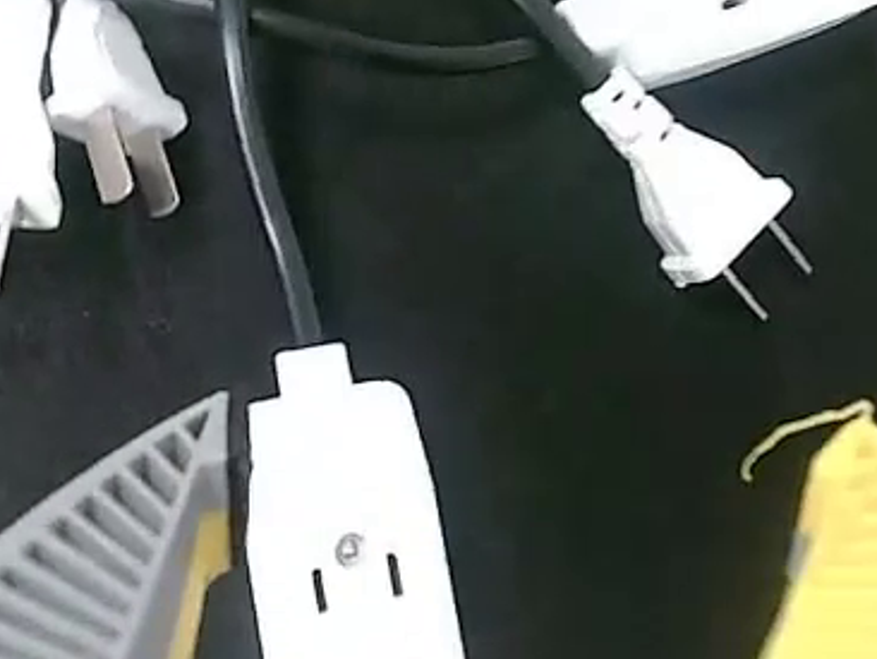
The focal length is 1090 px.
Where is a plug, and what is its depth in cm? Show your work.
Pixel: (696, 197)
Edge pixels: (657, 243), (725, 145)
Apparent size = sqrt((725 - 657)^2 + (243 - 145)^2) = 119 px
Physical size ≈ 2.1 cm
Distance from the camera = focal length * physical size / apparent size = 1090 * 2.1 / 119 = 19.2 cm
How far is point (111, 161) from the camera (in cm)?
17.8
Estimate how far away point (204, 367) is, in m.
0.190
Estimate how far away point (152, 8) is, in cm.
18.4
